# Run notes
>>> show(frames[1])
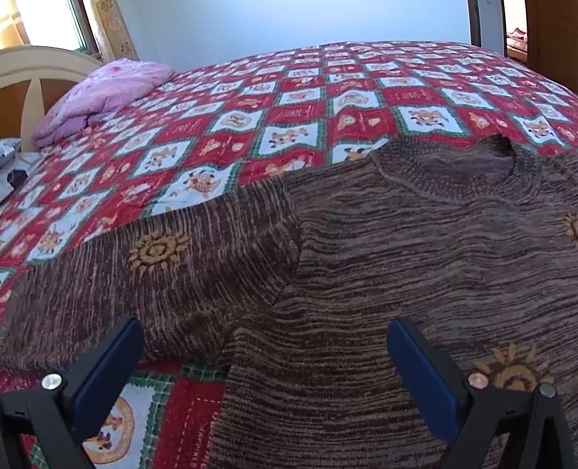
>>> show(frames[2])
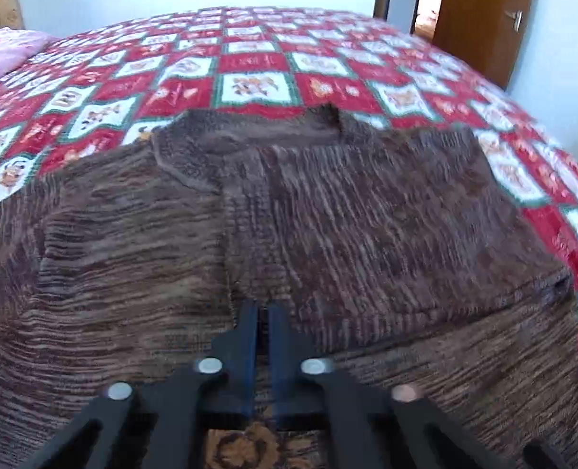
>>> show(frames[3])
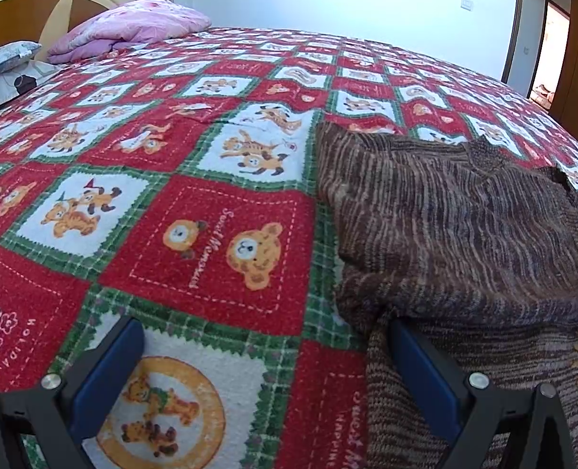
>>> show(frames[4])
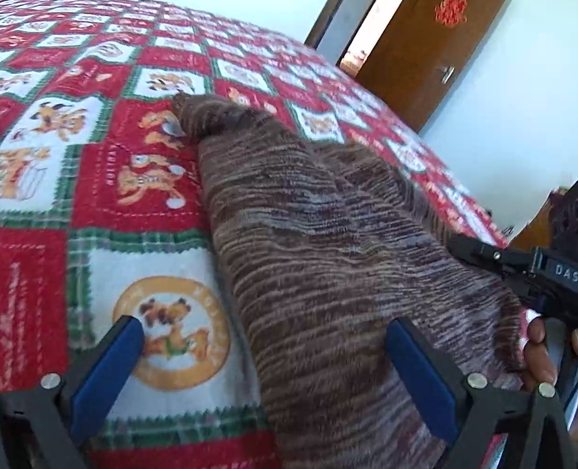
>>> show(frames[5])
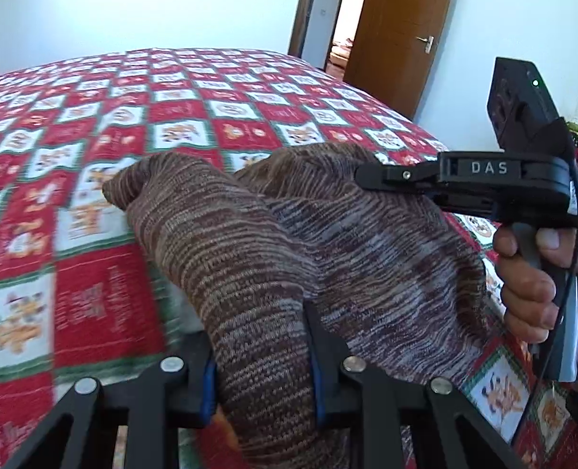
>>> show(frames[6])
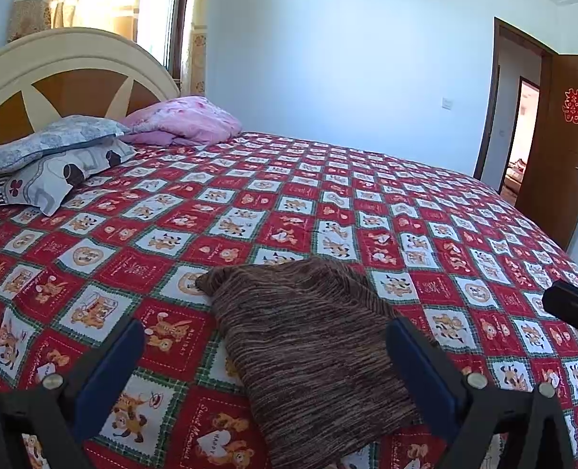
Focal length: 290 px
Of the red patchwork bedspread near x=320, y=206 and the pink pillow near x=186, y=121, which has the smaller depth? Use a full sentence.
Looking at the red patchwork bedspread near x=320, y=206 and the pink pillow near x=186, y=121, the camera sits closer to the red patchwork bedspread.
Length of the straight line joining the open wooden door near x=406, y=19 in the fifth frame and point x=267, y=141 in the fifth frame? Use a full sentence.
From the open wooden door near x=406, y=19 in the fifth frame to point x=267, y=141 in the fifth frame it is 244.4 cm.
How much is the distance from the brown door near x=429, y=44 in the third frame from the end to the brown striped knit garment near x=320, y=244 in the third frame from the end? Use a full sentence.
Measured in 3D, the distance from the brown door near x=429, y=44 in the third frame from the end to the brown striped knit garment near x=320, y=244 in the third frame from the end is 263.5 cm.
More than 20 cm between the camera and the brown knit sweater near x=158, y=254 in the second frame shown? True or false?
False
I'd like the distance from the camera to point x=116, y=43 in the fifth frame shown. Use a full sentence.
Looking through the camera, point x=116, y=43 in the fifth frame shown is about 144.6 cm away.
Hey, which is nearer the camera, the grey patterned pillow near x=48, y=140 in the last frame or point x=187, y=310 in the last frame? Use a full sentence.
Between point x=187, y=310 in the last frame and the grey patterned pillow near x=48, y=140 in the last frame, the nearer to the camera turns out to be point x=187, y=310 in the last frame.
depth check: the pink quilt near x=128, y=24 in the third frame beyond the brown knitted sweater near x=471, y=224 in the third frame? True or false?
True
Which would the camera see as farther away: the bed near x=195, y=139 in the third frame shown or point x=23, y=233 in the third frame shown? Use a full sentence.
Of the two, the bed near x=195, y=139 in the third frame shown and point x=23, y=233 in the third frame shown, the farther is the bed near x=195, y=139 in the third frame shown.
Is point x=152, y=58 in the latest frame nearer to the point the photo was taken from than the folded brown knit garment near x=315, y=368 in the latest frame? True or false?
False
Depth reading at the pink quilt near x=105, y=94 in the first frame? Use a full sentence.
The pink quilt near x=105, y=94 in the first frame appears at a camera distance of 81.7 cm.
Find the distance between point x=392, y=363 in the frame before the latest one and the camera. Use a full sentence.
Looking through the camera, point x=392, y=363 in the frame before the latest one is about 13.1 cm away.
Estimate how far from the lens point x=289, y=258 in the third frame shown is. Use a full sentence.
Measured from the camera, point x=289, y=258 in the third frame shown is 14.3 cm away.
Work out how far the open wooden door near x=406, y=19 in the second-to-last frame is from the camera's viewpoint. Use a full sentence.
Relative to the camera, the open wooden door near x=406, y=19 in the second-to-last frame sits at a depth of 183.7 cm.
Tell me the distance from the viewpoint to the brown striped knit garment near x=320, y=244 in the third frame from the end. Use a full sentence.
The scene depth at the brown striped knit garment near x=320, y=244 in the third frame from the end is 15.4 cm.
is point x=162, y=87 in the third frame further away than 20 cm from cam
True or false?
True
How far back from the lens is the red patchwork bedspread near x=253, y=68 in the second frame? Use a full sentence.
The depth of the red patchwork bedspread near x=253, y=68 in the second frame is 34.0 cm.
